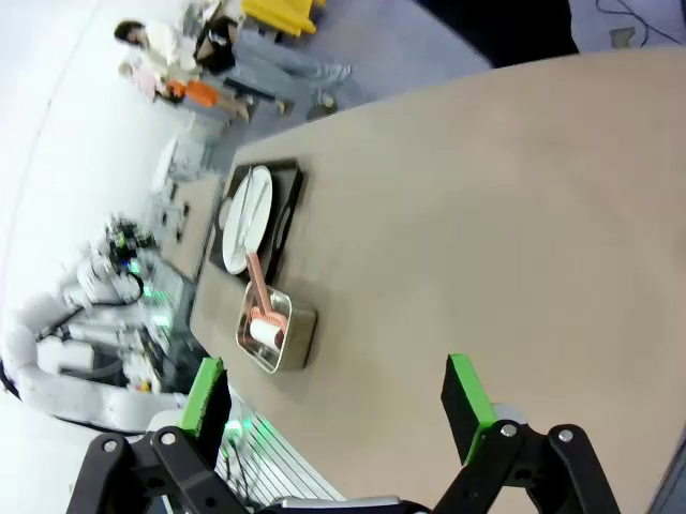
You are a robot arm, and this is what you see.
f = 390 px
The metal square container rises 5.7 centimetres from the table.
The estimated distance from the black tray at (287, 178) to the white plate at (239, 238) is 21.0 centimetres.
